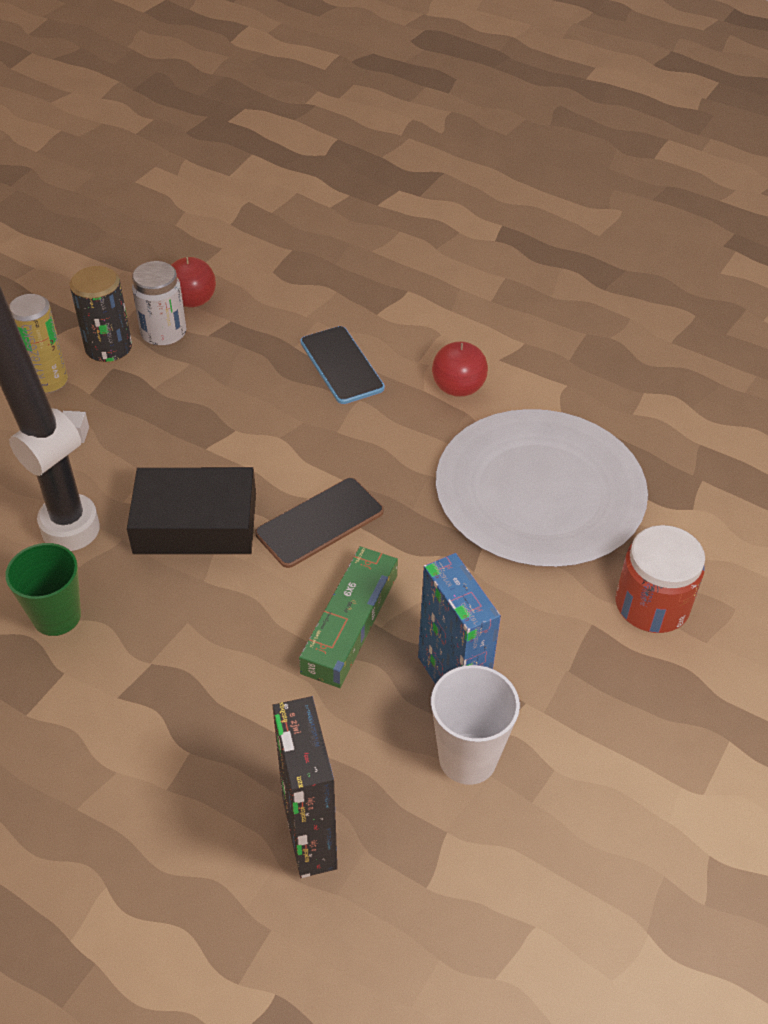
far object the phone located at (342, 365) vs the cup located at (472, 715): the phone
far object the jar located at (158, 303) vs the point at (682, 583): the jar located at (158, 303)
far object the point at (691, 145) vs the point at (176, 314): the point at (691, 145)
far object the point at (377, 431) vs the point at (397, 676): the point at (377, 431)
